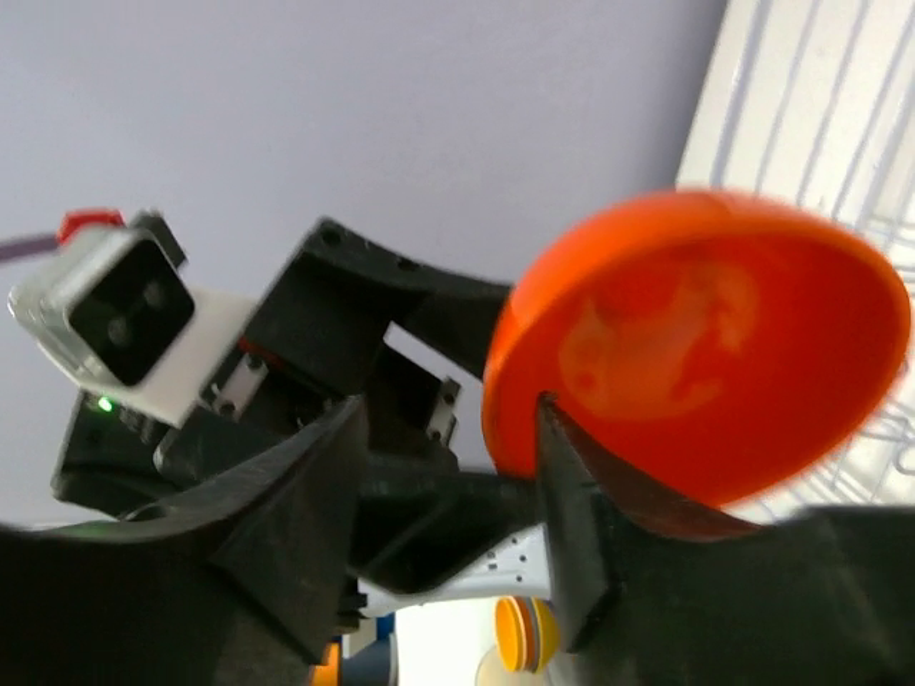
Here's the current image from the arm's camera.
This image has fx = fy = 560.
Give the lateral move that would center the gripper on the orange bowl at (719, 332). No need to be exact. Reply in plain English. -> Measured sideways from the fingers, the position of the orange bowl at (719, 332) is 8 cm to the right.
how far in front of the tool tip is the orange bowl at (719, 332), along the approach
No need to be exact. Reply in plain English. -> The orange bowl at (719, 332) lies ahead of the gripper tips, along the gripper axis, by 3 cm.
